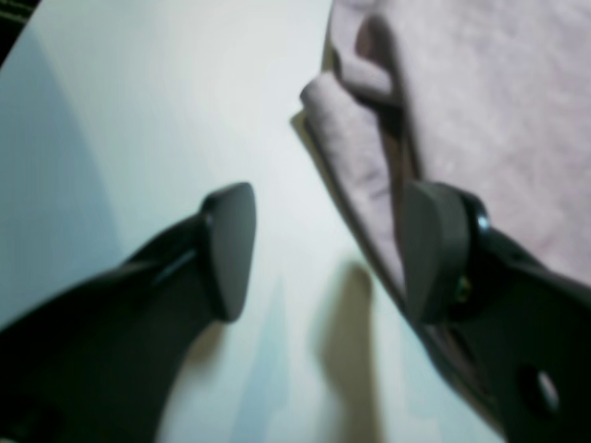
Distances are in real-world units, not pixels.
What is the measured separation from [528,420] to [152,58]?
0.191 m

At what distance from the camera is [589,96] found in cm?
15.5

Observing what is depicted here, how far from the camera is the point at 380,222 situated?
145mm

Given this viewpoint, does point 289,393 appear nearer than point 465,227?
No

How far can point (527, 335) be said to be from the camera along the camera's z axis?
0.202 feet

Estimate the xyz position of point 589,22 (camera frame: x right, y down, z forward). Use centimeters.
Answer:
(15.9, -10.8, 16.3)

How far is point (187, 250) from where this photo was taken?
0.259ft

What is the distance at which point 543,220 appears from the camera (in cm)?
14.4

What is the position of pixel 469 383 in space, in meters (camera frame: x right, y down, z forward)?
(0.071, 0.066, 0.128)

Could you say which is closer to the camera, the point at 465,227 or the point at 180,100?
the point at 465,227

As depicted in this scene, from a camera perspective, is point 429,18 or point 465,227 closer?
point 465,227

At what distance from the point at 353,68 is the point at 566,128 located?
0.111 m

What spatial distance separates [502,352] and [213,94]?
151mm

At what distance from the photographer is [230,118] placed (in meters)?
0.157

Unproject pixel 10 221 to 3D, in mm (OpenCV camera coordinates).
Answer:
(-118, 0, 152)

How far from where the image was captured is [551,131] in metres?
0.152

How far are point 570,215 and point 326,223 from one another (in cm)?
11.7

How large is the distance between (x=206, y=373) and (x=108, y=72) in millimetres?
141

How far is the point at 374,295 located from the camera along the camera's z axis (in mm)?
141

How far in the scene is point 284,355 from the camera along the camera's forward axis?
0.139 meters

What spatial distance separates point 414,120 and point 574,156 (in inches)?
3.36
